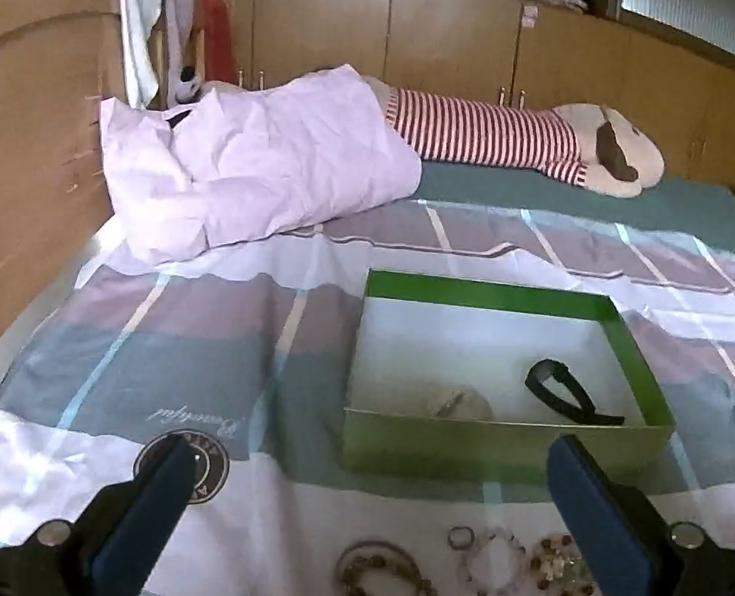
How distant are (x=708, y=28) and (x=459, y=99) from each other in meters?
1.073

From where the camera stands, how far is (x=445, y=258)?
2.246 ft

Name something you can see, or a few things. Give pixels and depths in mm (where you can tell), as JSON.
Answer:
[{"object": "multicoloured bead bracelet", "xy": [560, 575]}, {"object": "green open box", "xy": [500, 447], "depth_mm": 330}, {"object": "black band", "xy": [567, 392]}, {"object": "lilac quilt", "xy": [256, 168], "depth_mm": 676}, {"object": "small ring", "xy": [460, 538]}, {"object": "striped plush toy", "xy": [521, 138], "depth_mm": 1096}]

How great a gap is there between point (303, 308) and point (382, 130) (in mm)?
426

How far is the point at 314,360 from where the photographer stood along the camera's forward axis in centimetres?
46.9

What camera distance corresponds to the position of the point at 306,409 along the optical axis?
411mm

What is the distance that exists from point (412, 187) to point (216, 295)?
0.444 metres

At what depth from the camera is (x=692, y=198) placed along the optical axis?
1145 millimetres

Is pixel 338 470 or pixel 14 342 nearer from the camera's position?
pixel 338 470

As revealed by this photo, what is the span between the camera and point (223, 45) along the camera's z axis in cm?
109.1

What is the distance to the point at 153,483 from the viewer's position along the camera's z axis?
8.5 centimetres

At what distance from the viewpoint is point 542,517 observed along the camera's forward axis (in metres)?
0.323

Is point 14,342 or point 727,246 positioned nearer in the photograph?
point 14,342

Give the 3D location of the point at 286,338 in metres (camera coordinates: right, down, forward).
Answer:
(-0.087, 0.043, 0.492)

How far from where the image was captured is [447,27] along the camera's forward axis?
116.1 cm

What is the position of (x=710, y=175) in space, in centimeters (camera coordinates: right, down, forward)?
(129.6, -47.6, 137.7)

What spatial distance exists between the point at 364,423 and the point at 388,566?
0.347ft

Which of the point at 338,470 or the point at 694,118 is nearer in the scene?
the point at 338,470
